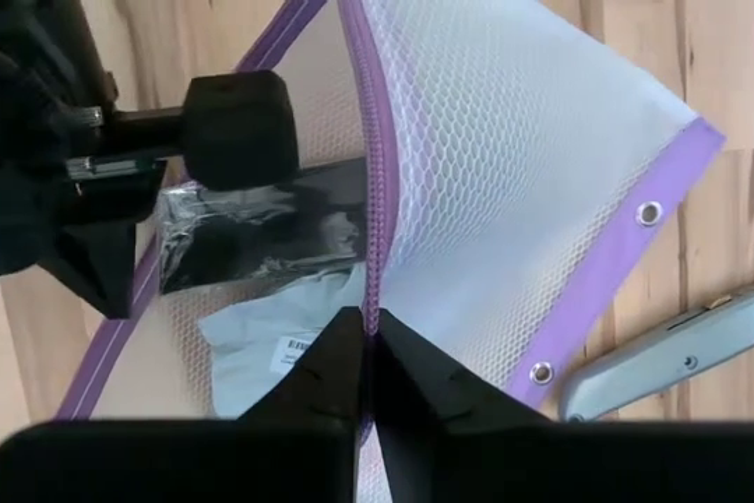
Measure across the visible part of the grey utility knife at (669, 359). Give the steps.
Real size: about 3.2 cm
Edge pixels: (654, 327), (680, 382)
Size in the image = sqrt((680 - 654)^2 + (382 - 327)^2) = 61 px
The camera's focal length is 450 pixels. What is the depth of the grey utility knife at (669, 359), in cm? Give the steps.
Distance from the camera = focal length * real size / size in the image = 450 * 3.2 / 61 = 23.6 cm
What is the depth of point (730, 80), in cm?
24.9
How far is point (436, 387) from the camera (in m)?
0.07
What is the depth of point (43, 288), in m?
0.26
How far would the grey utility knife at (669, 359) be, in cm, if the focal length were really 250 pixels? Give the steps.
Distance from the camera = focal length * real size / size in the image = 250 * 3.2 / 61 = 13.1 cm
